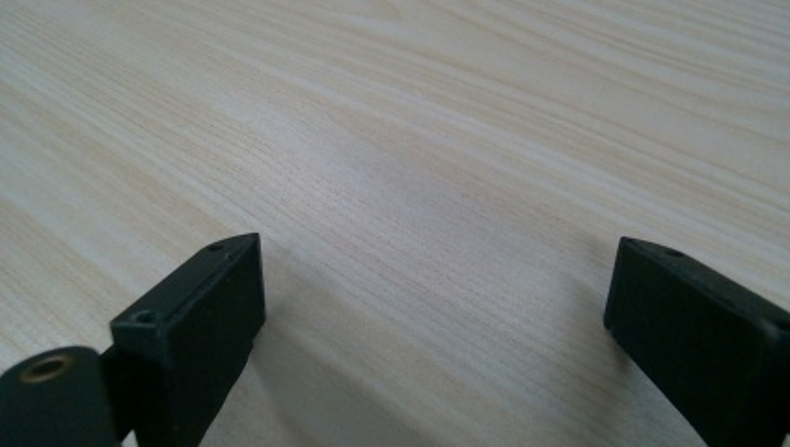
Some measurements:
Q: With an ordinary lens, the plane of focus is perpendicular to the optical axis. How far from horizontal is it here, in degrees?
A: about 27 degrees
